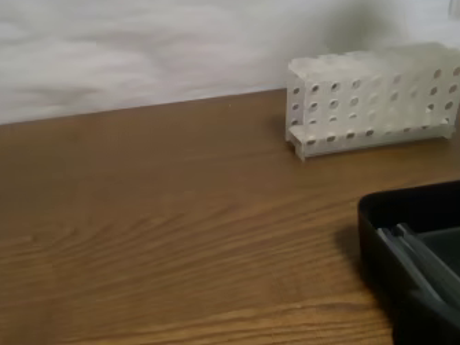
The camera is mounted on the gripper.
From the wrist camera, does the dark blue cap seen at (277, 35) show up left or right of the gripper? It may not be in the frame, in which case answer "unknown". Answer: unknown
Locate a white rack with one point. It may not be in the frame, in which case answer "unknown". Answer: (376, 98)
